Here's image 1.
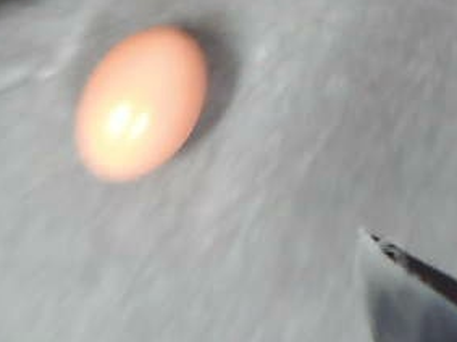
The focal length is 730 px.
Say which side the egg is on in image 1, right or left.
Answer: left
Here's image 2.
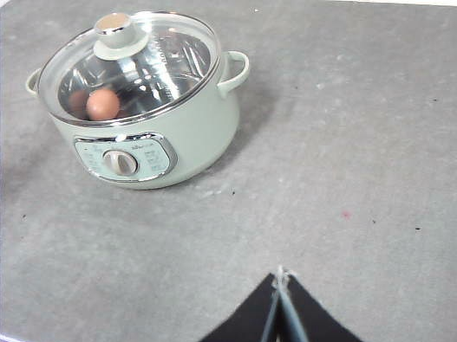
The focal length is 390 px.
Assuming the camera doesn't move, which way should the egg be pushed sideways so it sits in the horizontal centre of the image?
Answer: right
